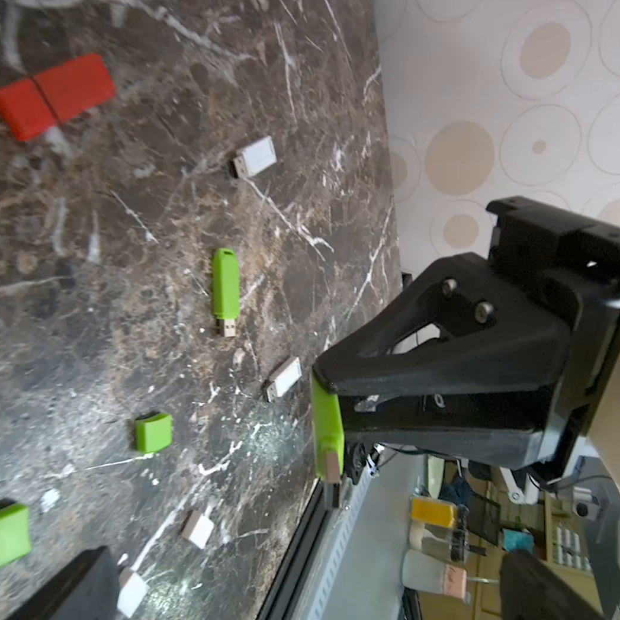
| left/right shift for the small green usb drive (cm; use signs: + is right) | -5.3 |
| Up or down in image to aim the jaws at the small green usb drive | up |
